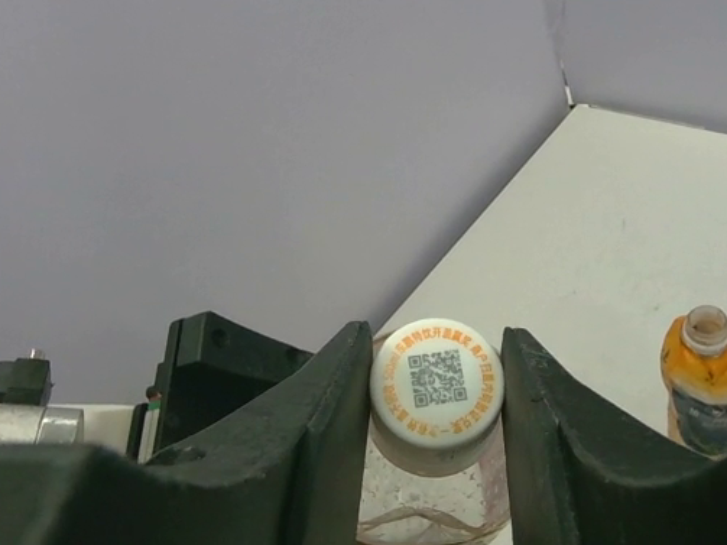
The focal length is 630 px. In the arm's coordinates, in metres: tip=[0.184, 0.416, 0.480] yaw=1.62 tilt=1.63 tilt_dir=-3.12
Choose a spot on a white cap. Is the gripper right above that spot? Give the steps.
White cap: pixel (437, 367)
Where the gripper would land: (435, 334)
Gap right in the image ~ 0.001 m
Gap up in the image ~ -0.011 m
Image right, in the arm's axes = (cos(yaw), sin(yaw)) = (cos(1.62), sin(1.62)) = (-0.049, 0.999)
Image up, in the arm's axes = (-sin(yaw), cos(yaw)) = (-0.999, -0.049)
Move = gap right * image right + gap up * image up = 0.001 * (-0.049, 0.999) + (-0.011) * (-0.999, -0.049) = (0.011, 0.002) m
New position = tip + move = (0.184, 0.416) + (0.011, 0.002) = (0.195, 0.418) m
Length of the move = sqrt(0.011**2 + 0.002**2) = 0.011 m
Lined up (within 0.02 m)? 0.011 < 0.02, so yes
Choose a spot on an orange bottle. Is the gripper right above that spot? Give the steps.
Orange bottle: pixel (706, 360)
Where the gripper would land: (435, 334)
Gap right in the image ~ 0.087 m
Gap up in the image ~ 0.152 m, ignoring height (the point only appears below the landing spot because of the viewpoint)
Image right, in the arm's axes = (cos(yaw), sin(yaw)) = (cos(1.62), sin(1.62)) = (-0.049, 0.999)
Image up, in the arm's axes = (-sin(yaw), cos(yaw)) = (-0.999, -0.049)
Move = gap right * image right + gap up * image up = 0.087 * (-0.049, 0.999) + 0.152 * (-0.999, -0.049) = (-0.156, 0.079) m
New position = tip + move = (0.184, 0.416) + (-0.156, 0.079) = (0.028, 0.495) m
Length of the move = sqrt((-0.156)**2 + 0.079**2) = 0.175 m
Lined up (within 0.02 m)? 0.175 >= 0.02, so no
